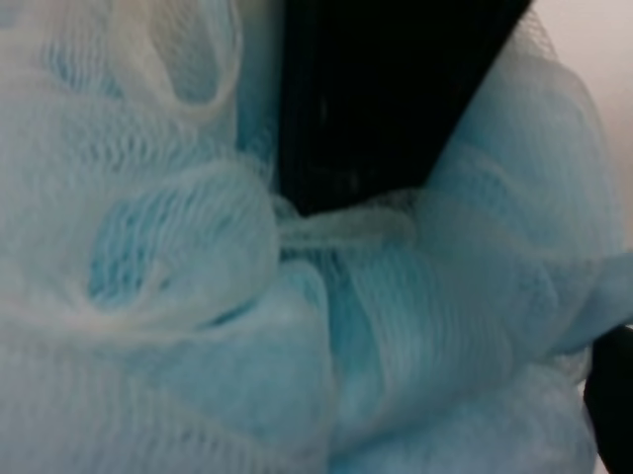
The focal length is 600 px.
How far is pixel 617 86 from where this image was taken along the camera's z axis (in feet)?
1.237

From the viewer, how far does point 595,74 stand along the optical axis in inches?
15.09

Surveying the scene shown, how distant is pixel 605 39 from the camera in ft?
1.273
